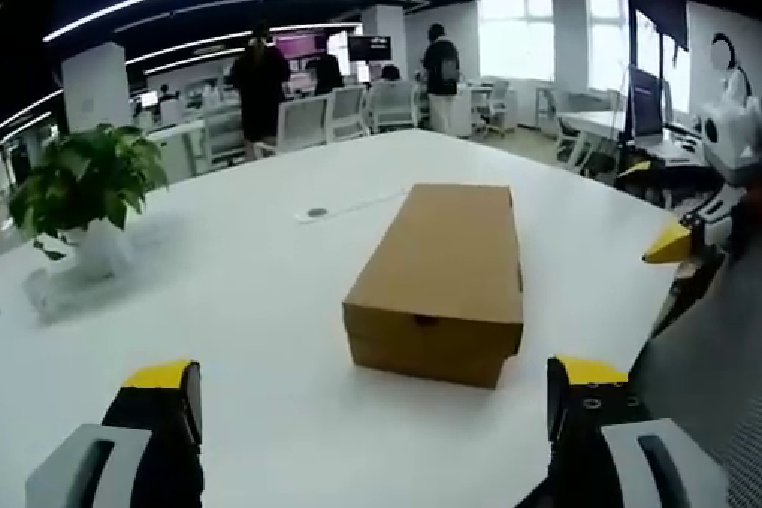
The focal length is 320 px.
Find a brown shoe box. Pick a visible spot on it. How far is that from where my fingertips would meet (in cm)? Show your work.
Where the fingertips would meet: pixel (369, 345), depth ≈ 12.4 cm
Brown shoe box: pixel (437, 281), depth ≈ 28.1 cm
Forward = object depth − fingertip depth = 28.1 − 12.4 = 15.7 cm
Right of the fingertips ≈ 5.8 cm
Down from the fingertips ≈ 0.2 cm
Straight-line distance = √(forward² + right² + down²) = √(15.7² + 5.8² + 0.2²) = 16.7 cm
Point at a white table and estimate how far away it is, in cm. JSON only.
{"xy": [260, 317], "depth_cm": 38.1}
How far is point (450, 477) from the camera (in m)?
0.191
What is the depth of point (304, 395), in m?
0.278
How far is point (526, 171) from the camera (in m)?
0.816
